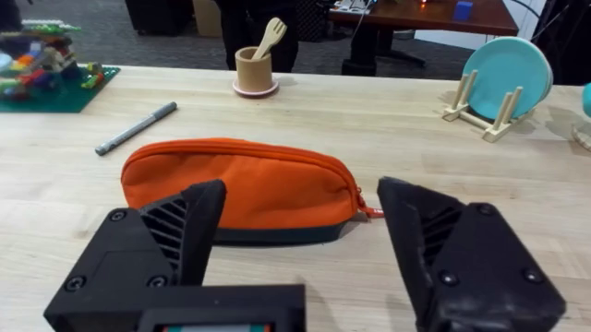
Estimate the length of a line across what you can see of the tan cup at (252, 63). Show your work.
Real size ≈ 8.0 cm
Opposite edges: (251, 46), (256, 91)
Size in the image = √((256 − 251)² + (91 − 46)²) = 45 px
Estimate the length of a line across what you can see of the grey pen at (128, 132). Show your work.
Real size ≈ 13.8 cm
Opposite edges: (97, 152), (175, 104)
Size in the image = √((175 − 97)² + (152 − 104)²) = 92 px
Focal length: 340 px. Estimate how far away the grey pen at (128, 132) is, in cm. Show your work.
Distance from the camera = focal length × real size / size in the image = 340 × 13.8 / 92 = 51.0 cm
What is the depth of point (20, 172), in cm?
42.5
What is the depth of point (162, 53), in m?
2.965
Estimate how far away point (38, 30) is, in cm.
53.9
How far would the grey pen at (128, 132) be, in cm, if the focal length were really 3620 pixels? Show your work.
Distance from the camera = focal length × real size / size in the image = 3620 × 13.8 / 92 = 543.0 cm
